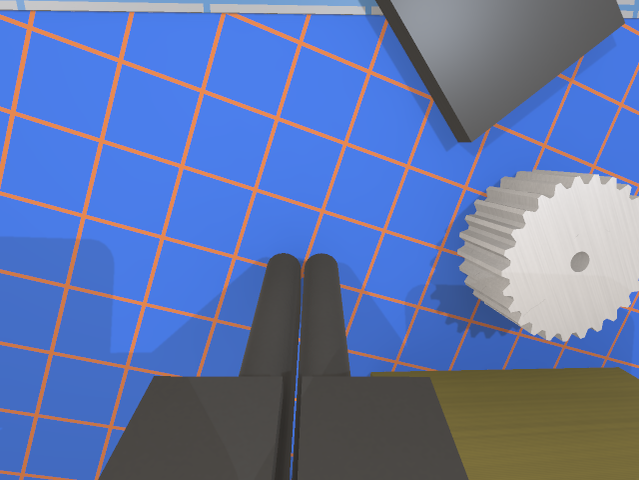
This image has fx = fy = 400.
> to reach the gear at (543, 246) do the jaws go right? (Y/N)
Y
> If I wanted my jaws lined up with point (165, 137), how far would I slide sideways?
Measured sideways from the fingers, the position of point (165, 137) is 3.5 centimeters left.
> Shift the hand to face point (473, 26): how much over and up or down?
Pointing the fingers straight at point (473, 26) calls for a shift of 4.4 centimeters right and 6.4 centimeters up.
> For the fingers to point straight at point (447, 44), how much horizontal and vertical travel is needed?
The end effector points straight at point (447, 44) after shifting 3.7 centimeters right and 6.0 centimeters up.
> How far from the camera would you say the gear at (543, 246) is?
The estimated depth of the gear at (543, 246) from the camera is 10.3 centimeters.
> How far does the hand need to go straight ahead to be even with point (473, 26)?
The approach-axis offset between the TCP and point (473, 26) is 1.6 centimeters.
